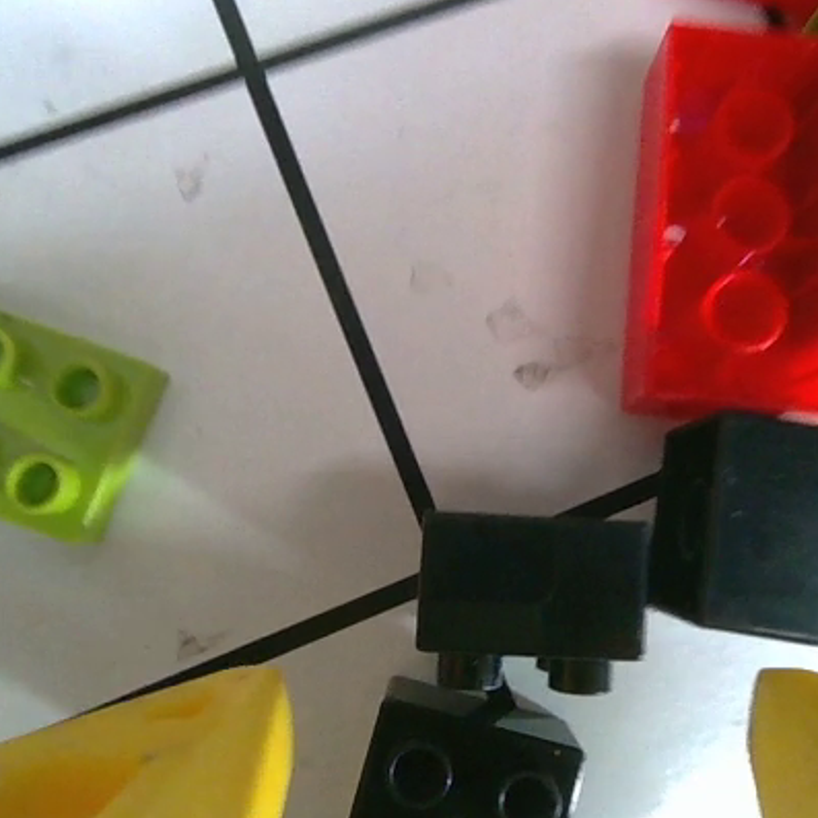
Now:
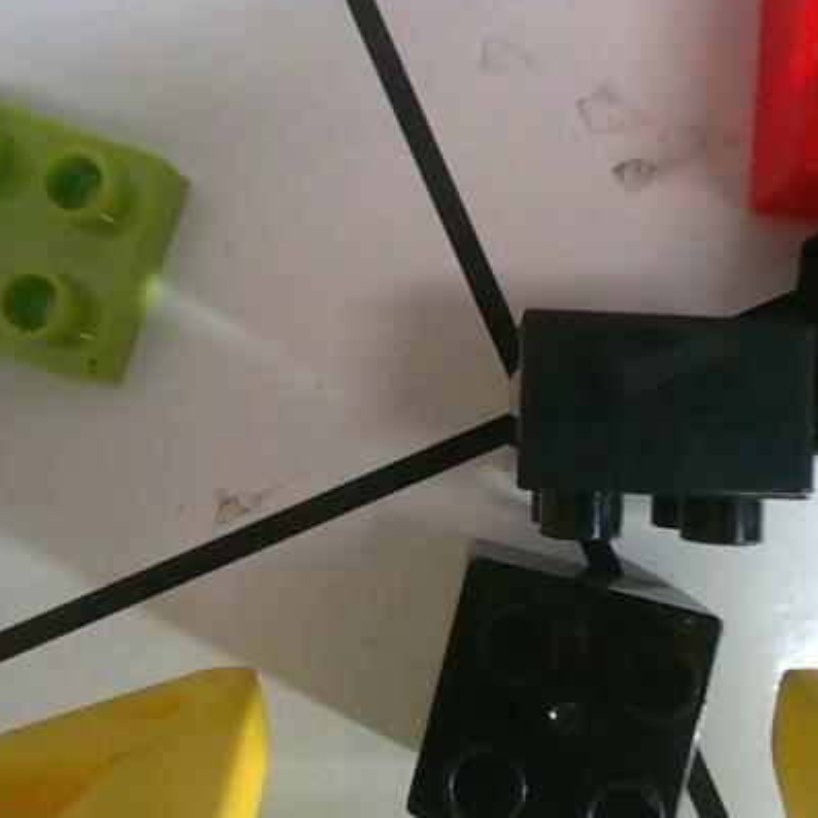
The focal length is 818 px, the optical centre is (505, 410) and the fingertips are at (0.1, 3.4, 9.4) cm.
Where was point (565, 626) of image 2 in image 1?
[457, 757]
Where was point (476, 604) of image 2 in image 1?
[386, 739]
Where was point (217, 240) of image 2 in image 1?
[188, 422]
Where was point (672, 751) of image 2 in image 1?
out of view
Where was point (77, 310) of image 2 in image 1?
[73, 488]
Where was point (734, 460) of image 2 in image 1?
[584, 633]
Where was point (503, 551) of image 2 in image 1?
[414, 689]
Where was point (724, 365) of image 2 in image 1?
[578, 559]
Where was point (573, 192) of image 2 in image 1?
[481, 389]
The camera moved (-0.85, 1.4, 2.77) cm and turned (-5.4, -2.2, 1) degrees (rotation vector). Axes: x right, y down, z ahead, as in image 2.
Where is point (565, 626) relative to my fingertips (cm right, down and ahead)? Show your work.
In image 1: (457, 757)
Lens distortion: small
Corrected for the turn = (457, 757) rotated by (5.4, 2.2, -1) degrees = (495, 669)
Disparity in x = 495 - 565 = -70 px
Pixels from centre = 495 - 505 = -10 px
Depth = (focal length * move right - pixels from centre * move ahead) / disparity = (818 * (-0.85) - (-10) * 2.77) / (-70) = (-695.3 - (-27.7)) / (-70) = -667.6 / (-70) = 9.5 cm
Right of the camera = (x - centre x) * depth / focal length = (565 - 505) * 9.5 / 818 = 0.7 cm
Down from the camera = (y - centre y) * depth / focal length = (626 - 410) * 9.5 / 818 = 2.5 cm
Offset = (right, down, depth) - fingertips = (0.7, 2.5, 9.5) - (0.1, 3.4, 9.4) = (0.6, -0.9, 0.1) cm
Between the fingers? maybe
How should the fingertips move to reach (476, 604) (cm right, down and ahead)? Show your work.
In image 1: (386, 739)
Lens distortion: small
Corrected for the turn = (386, 739) rotated by (5.4, 2.2, -1) degrees = (426, 653)
Disparity in x = 426 - 476 = -50 px
Pixels from centre = 426 - 505 = -79 px
Depth = (focal length * move right - pixels from centre * move ahead) / disparity = (818 * (-0.85) - (-79) * 2.77) / (-50) = (-695.3 - (-218.83)) / (-50) = -476.47 / (-50) = 9.5 cm
Right of the camera = (x - centre x) * depth / focal length = (476 - 505) * 9.5 / 818 = -0.3 cm
Down from the camera = (y - centre y) * depth / focal length = (604 - 410) * 9.5 / 818 = 2.3 cm
Offset = (right, down, depth) - fingertips = (-0.3, 2.3, 9.5) - (0.1, 3.4, 9.4) = (-0.4, -1.1, 0.1) cm
Between the fingers? maybe
